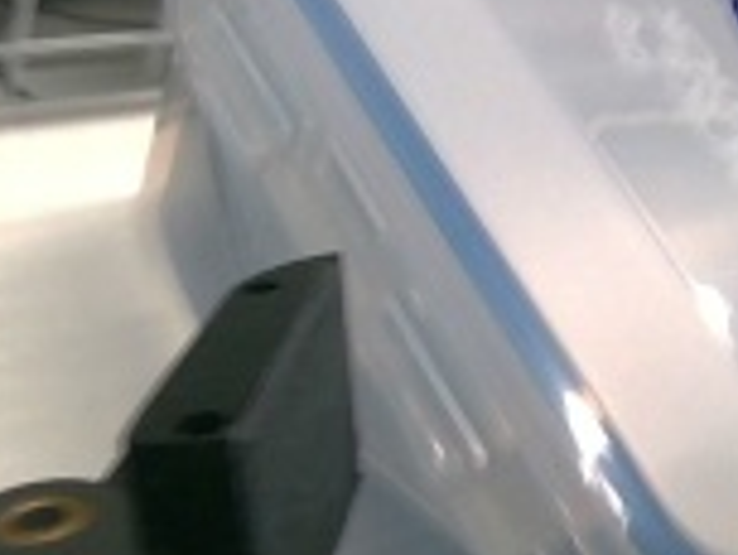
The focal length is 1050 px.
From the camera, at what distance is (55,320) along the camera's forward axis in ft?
1.31

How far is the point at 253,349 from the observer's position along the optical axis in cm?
9.5

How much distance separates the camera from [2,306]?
1.297ft

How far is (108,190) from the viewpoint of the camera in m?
0.45

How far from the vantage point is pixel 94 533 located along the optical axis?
0.251ft

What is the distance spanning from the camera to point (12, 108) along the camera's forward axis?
0.46m

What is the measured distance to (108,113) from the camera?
1.563ft
